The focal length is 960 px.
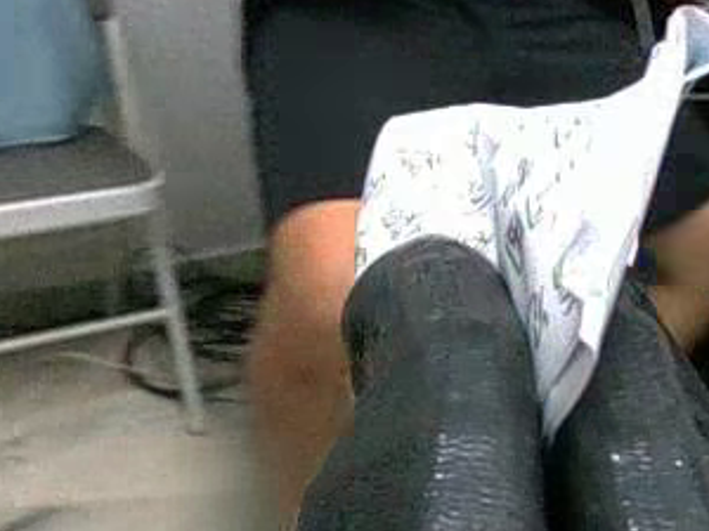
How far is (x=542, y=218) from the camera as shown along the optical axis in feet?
0.273

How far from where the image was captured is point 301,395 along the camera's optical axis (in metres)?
0.814

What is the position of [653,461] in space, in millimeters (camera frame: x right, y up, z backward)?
(19, -13, -62)

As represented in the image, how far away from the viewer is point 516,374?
0.067m

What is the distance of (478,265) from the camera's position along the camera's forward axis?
86 mm

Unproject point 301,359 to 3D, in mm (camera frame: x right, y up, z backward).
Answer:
(-43, -77, -795)

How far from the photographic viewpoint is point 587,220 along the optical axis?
0.250ft

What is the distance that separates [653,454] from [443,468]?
1.5cm

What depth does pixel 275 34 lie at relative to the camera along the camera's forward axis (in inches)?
35.98

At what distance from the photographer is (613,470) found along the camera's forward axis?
0.062 meters

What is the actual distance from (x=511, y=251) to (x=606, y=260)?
16 millimetres

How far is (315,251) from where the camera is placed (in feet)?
2.540

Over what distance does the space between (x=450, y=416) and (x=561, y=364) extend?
0.042ft

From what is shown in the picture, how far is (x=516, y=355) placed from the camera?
0.070 m

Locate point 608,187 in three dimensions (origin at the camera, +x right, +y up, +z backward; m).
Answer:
(0.020, 0.006, -0.076)
